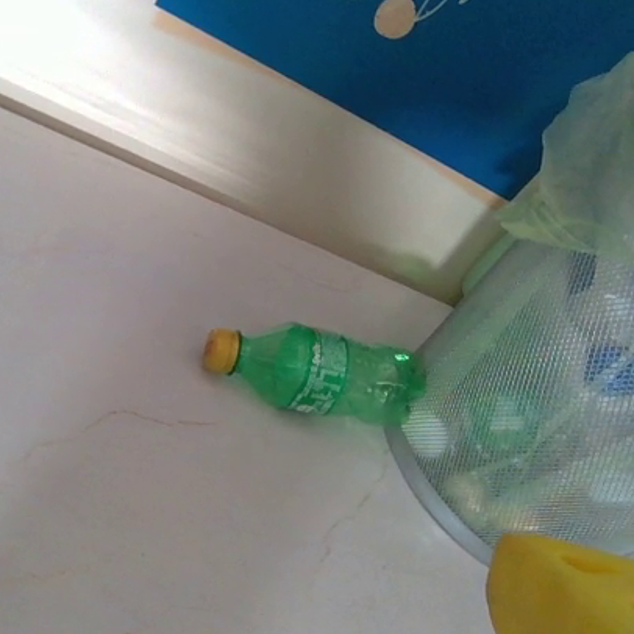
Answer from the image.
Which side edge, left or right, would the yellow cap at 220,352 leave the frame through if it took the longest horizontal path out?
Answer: right
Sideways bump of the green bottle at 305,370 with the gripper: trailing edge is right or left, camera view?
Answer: left
